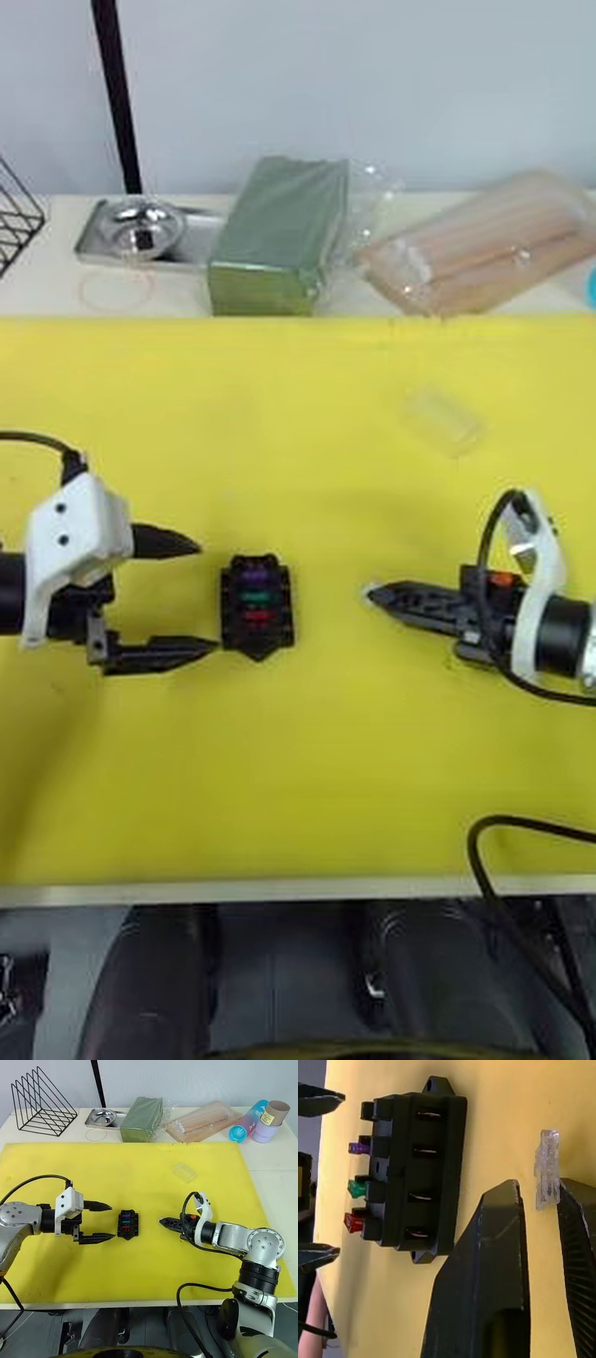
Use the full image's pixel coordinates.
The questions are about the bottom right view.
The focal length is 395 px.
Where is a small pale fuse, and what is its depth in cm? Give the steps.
Position in the image: (546, 1170)
Endpoints: (547, 1129), (547, 1208)
Size in the image = 1208 - 1129 = 79 px
Actual size ~ 2.0 cm
Distance from the camera = focal length * actual size / size in the image = 395 * 2.0 / 79 = 10.0 cm
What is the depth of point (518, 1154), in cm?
13.0
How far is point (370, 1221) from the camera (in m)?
0.161
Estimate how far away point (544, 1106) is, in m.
0.119
